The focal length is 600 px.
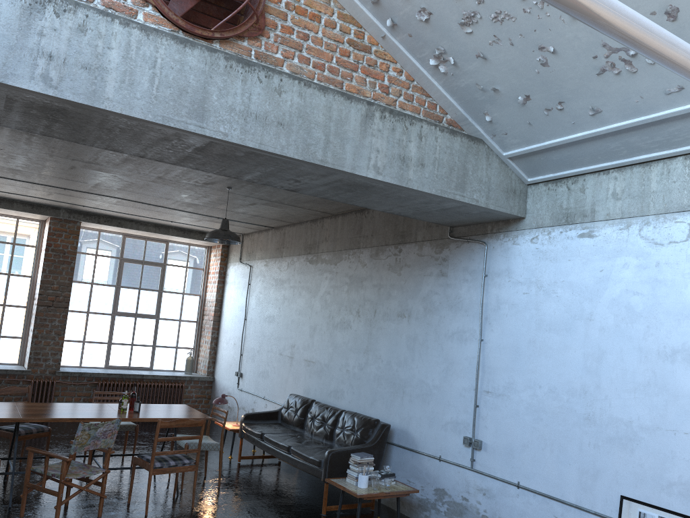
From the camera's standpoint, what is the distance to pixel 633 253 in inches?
201

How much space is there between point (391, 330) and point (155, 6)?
16.0 feet

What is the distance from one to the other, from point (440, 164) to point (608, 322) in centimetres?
204

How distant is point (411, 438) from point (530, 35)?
4715 mm

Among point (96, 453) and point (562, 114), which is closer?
point (562, 114)

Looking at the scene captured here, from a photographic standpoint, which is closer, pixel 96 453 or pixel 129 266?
pixel 96 453

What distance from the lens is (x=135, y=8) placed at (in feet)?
13.9

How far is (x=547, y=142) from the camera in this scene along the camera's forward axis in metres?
5.50

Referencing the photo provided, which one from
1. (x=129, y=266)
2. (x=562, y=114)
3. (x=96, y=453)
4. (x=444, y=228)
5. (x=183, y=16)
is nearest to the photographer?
(x=183, y=16)

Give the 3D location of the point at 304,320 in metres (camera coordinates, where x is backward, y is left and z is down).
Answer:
(-9.84, 0.67, 1.02)

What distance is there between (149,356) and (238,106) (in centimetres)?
969

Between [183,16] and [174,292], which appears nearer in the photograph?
[183,16]

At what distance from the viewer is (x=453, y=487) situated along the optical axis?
6.50 metres

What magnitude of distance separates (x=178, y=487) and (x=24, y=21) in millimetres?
5348

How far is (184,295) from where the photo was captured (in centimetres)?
1345

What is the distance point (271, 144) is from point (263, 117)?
0.21m

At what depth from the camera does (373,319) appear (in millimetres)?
8191

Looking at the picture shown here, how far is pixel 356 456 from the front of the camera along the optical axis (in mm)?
6591

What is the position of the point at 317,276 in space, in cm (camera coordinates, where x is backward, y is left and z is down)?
(-969, 45, 28)

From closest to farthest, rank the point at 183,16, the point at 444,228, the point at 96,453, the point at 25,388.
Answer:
the point at 183,16 < the point at 444,228 < the point at 25,388 < the point at 96,453

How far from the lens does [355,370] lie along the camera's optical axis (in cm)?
838

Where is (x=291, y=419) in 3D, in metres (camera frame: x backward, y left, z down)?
(-8.86, 0.79, 2.37)

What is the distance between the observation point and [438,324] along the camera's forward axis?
7.07 m
